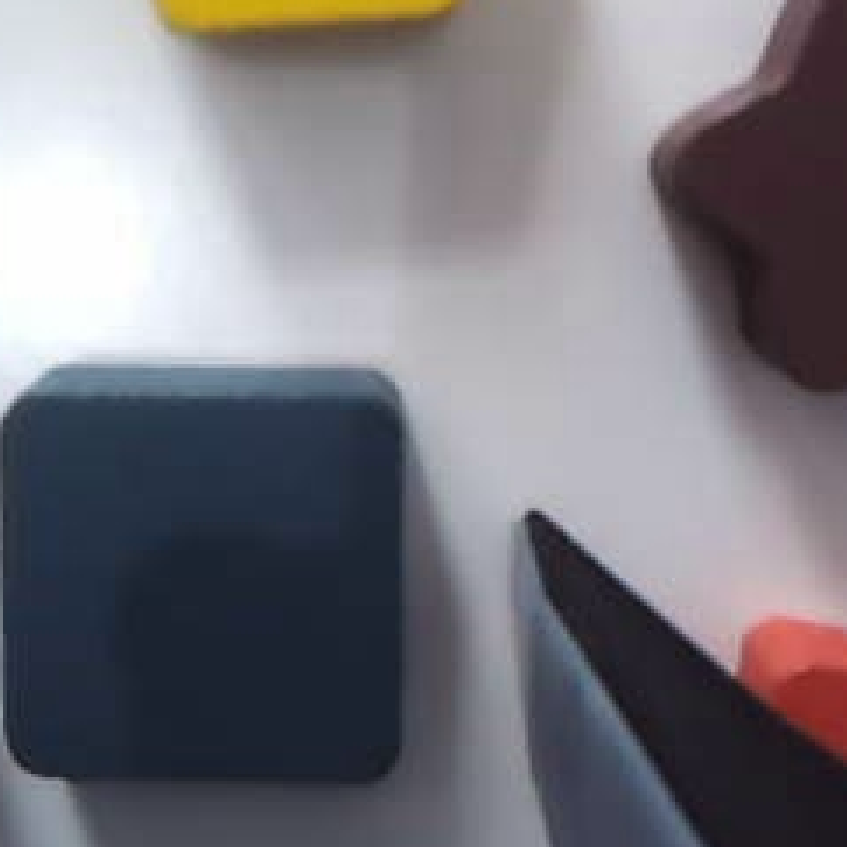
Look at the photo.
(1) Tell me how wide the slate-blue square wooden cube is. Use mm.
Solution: 32
